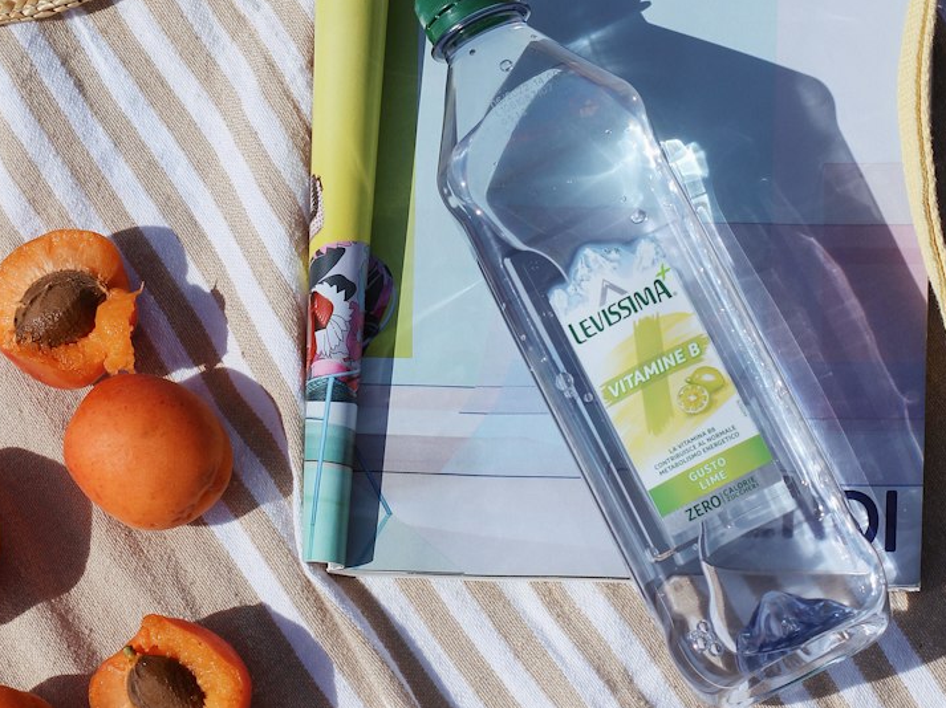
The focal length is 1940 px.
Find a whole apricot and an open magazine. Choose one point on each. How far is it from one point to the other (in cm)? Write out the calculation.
Whole apricot: pixel (149, 451), depth: about 56.3 cm
Open magazine: pixel (733, 121), depth: about 58.7 cm
Gap in the image plane: about 19.9 cm
Depth gap = 58.7 - 56.3 = 2.4 cm
Distance = sqrt(gap in the image plane^2 + depth gap^2) = sqrt(19.9^2 + 2.4^2) = 20.0 cm
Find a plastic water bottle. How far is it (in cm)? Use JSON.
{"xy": [644, 354], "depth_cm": 55.1}
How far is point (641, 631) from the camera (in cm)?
58.1
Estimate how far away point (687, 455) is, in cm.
54.9
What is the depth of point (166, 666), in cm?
58.0
